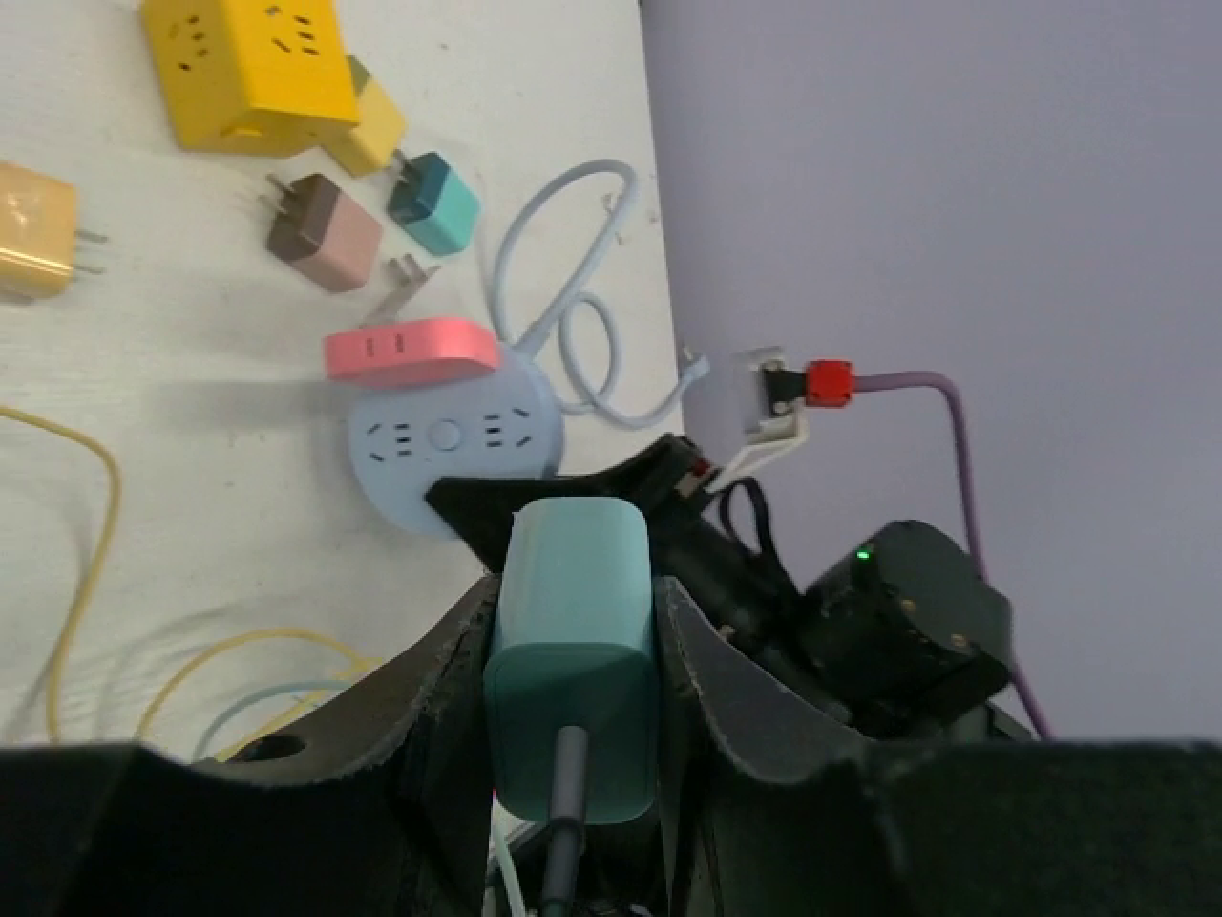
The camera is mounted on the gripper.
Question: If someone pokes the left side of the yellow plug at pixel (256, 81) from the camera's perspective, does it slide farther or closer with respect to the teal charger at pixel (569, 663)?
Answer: closer

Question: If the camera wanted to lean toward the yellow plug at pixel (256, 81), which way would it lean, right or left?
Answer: left

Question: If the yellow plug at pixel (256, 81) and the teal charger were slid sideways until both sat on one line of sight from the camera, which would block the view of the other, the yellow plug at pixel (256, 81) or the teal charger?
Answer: the teal charger

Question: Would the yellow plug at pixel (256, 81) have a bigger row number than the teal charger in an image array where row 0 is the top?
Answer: no

